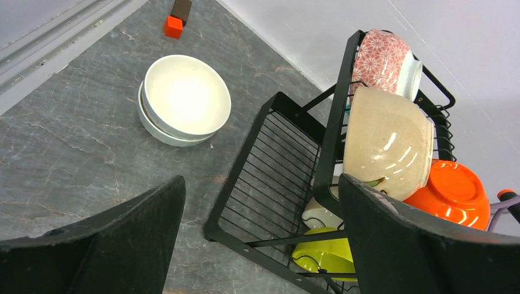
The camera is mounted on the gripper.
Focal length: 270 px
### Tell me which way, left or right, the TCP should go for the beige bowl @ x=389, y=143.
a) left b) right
b) right

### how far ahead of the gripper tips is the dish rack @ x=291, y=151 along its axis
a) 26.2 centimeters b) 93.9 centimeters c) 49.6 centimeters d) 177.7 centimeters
a) 26.2 centimeters

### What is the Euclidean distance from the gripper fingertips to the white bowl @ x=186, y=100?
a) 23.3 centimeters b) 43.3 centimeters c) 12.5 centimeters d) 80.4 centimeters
a) 23.3 centimeters

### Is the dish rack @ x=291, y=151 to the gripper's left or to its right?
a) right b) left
a) right

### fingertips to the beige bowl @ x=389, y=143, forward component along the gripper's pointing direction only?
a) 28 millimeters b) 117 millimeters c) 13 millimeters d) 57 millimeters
d) 57 millimeters

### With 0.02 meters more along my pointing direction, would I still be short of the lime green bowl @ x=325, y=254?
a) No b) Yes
b) Yes

